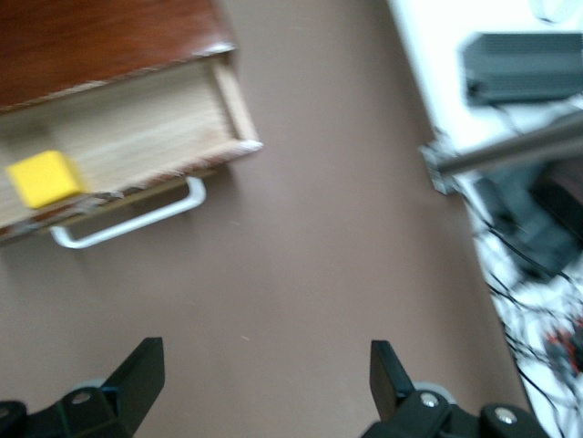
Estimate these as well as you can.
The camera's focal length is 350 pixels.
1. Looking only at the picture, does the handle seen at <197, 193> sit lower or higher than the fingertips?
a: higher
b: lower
a
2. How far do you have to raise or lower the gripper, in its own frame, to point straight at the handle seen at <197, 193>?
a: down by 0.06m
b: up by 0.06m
b
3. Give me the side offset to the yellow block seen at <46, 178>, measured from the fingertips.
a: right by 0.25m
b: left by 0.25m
b
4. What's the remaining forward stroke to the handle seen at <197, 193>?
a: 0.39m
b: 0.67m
a
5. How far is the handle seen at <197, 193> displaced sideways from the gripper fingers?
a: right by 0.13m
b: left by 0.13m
b
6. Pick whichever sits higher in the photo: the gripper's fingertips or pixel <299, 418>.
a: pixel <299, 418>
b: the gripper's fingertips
b
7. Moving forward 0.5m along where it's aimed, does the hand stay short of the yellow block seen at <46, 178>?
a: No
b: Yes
a
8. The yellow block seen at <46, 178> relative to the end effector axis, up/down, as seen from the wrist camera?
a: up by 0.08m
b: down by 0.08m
a
